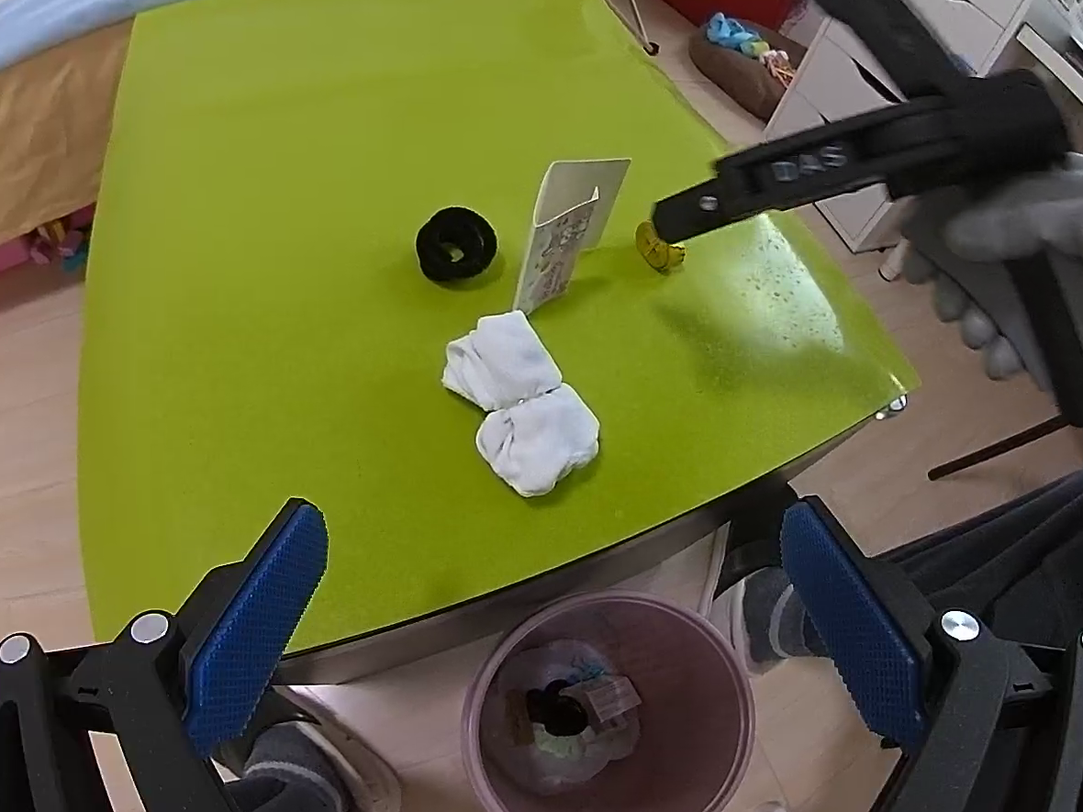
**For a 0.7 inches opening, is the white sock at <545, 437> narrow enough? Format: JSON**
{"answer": false}

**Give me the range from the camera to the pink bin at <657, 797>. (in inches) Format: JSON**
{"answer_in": 14.0}

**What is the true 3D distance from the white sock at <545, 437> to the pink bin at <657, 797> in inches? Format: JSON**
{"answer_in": 15.0}

